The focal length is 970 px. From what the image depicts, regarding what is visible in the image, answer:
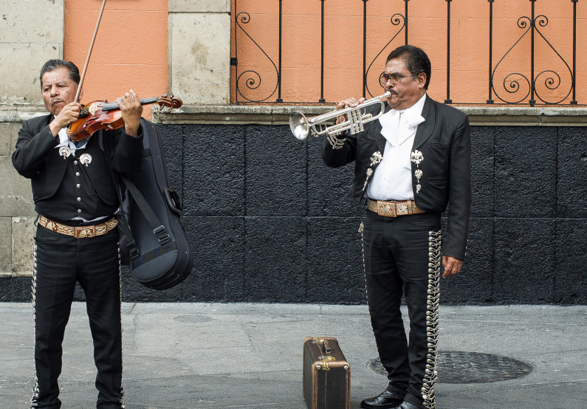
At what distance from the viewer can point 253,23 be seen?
814cm

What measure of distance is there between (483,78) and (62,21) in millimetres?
3535

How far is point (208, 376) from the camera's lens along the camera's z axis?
6.04m

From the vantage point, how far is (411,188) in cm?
524

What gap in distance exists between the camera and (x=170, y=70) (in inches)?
314

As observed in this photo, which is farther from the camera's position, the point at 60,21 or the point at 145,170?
the point at 60,21

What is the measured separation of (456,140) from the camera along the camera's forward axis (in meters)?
5.26

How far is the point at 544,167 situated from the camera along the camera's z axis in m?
7.99

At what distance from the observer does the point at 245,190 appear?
315 inches

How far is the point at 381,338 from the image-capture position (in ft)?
17.9

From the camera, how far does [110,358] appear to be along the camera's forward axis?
5060 mm

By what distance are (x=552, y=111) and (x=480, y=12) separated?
105cm

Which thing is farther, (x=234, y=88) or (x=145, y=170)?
(x=234, y=88)

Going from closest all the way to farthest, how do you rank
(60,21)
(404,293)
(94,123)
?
1. (94,123)
2. (404,293)
3. (60,21)

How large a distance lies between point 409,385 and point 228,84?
3557 millimetres

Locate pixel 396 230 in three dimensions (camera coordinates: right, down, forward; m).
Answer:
(0.56, 0.14, 5.27)

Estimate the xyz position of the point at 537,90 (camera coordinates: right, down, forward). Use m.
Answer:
(2.06, -0.96, 8.20)

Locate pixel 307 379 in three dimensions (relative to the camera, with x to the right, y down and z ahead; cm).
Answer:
(8, 96, 532)

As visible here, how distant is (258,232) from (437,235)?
2.96m

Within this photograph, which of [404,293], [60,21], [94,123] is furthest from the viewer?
[60,21]

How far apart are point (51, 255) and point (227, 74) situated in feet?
11.0

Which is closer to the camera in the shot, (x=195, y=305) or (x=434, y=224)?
(x=434, y=224)

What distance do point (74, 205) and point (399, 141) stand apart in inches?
69.8
